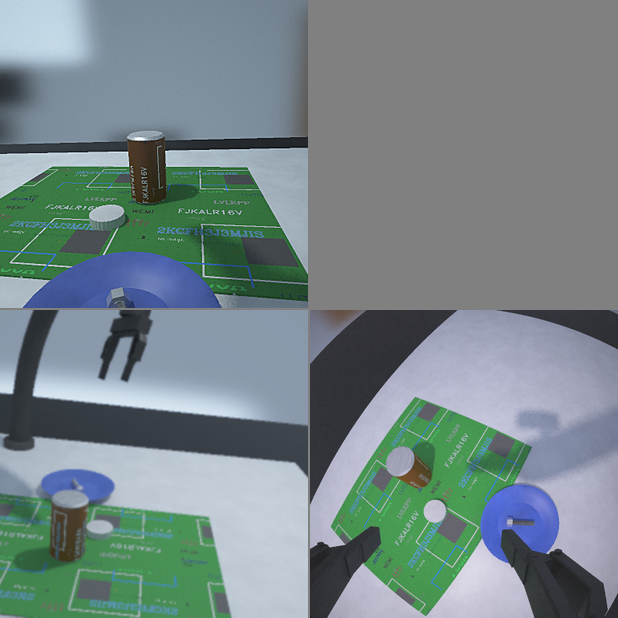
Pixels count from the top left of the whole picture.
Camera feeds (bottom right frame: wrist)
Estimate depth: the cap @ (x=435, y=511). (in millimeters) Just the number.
427

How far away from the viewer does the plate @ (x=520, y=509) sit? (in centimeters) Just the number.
41

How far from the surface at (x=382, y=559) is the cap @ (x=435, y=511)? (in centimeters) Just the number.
20

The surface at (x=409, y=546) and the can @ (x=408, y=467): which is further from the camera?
surface at (x=409, y=546)

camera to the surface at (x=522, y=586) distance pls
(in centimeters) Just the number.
35

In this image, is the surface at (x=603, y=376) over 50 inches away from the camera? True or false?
false

